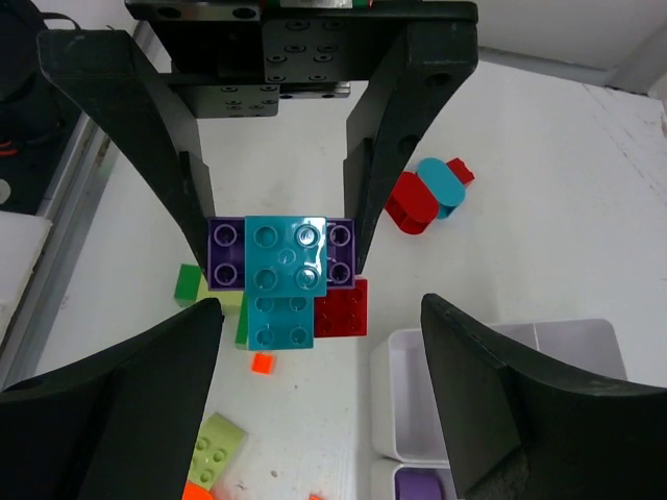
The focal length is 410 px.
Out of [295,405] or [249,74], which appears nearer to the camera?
[249,74]

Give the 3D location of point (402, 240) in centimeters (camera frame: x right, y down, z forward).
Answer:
(7.1, -1.4, 43.7)

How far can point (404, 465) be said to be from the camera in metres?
0.283

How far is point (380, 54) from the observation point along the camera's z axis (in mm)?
133

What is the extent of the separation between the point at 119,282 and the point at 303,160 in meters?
0.224

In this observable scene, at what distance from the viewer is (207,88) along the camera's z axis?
0.153 meters

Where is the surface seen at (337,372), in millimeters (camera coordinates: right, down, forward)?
(1, 109, 374)

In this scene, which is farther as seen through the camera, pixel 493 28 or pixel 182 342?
pixel 493 28

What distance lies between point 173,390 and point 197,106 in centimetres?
12.0

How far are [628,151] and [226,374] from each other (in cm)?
57.4

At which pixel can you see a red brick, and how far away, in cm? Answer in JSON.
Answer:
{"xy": [344, 307], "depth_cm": 21.6}

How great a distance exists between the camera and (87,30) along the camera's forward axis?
0.101 metres

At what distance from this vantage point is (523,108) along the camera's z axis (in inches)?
21.41

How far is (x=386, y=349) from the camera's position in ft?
1.077

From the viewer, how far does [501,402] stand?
79mm

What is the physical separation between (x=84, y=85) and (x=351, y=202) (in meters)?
0.111

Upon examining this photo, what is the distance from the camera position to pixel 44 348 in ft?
1.133

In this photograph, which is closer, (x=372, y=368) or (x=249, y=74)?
(x=249, y=74)
